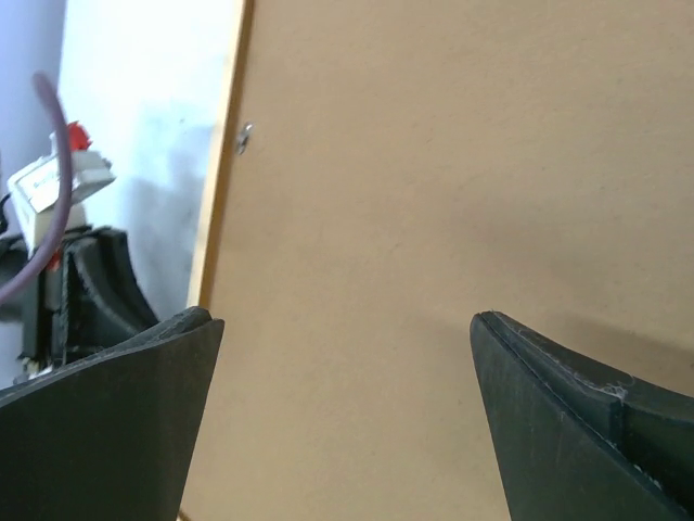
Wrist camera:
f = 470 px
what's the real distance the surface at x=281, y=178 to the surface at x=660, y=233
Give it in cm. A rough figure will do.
Around 22 centimeters, point to point.
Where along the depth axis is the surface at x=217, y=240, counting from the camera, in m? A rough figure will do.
The camera is 0.35 meters from the surface at x=217, y=240.
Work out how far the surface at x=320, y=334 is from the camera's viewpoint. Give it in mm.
Depth: 289 millimeters.
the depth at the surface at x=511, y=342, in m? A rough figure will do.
It's roughly 0.11 meters from the lens.
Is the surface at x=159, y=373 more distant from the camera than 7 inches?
no
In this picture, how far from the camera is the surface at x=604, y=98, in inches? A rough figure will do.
Estimated at 7 inches.
